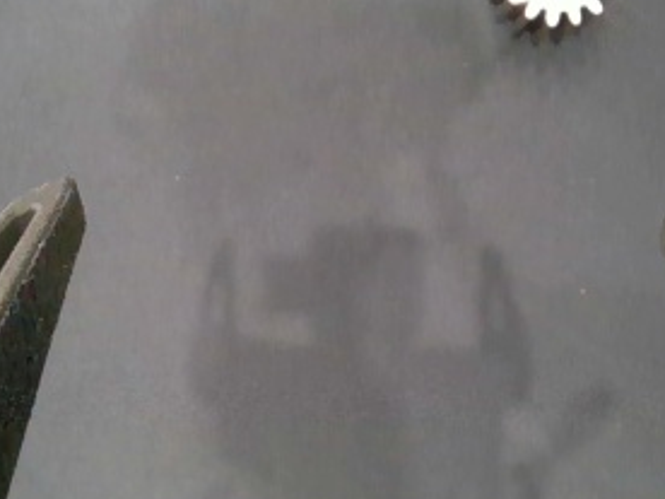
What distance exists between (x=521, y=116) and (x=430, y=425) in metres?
0.125

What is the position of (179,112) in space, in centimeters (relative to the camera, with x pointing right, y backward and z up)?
(-6.0, -30.4, 5.4)

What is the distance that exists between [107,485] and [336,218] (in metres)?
0.142

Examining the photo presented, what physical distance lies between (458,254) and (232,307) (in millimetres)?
91

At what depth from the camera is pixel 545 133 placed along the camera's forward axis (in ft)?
0.991

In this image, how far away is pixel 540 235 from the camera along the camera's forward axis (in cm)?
30.5

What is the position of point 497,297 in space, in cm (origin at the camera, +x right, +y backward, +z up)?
(6.4, -30.6, -1.9)

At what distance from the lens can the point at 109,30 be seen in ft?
0.993

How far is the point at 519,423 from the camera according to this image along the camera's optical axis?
0.309m

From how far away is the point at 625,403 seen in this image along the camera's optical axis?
30.8 centimetres

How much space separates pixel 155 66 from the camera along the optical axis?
0.303m

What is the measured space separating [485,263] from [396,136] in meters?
0.060

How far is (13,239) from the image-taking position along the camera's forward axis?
104 mm

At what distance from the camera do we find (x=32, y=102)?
11.98 inches

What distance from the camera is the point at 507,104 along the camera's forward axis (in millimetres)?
302

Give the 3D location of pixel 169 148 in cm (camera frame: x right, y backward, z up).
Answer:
(-6.4, -30.5, 4.0)

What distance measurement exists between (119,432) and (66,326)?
0.156ft

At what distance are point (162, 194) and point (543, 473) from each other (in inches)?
7.29
